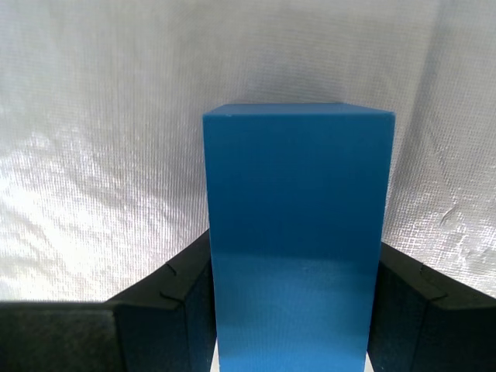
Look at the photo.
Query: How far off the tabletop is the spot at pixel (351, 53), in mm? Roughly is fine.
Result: About 0 millimetres.
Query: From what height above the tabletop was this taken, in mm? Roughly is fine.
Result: About 106 millimetres.
